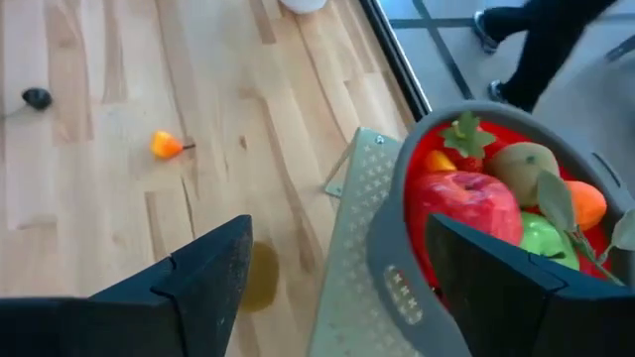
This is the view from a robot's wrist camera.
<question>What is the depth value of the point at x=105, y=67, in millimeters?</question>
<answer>423 mm.</answer>
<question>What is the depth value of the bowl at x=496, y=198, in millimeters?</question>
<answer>191 mm.</answer>
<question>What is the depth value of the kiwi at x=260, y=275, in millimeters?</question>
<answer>348 mm.</answer>
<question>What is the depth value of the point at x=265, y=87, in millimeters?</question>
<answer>472 mm.</answer>
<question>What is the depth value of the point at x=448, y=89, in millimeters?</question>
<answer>1772 mm.</answer>
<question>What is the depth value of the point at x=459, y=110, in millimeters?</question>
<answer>251 mm.</answer>
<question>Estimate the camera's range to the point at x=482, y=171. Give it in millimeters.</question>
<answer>It's 264 mm away.</answer>
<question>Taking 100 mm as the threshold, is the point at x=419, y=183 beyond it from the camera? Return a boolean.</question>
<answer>True</answer>
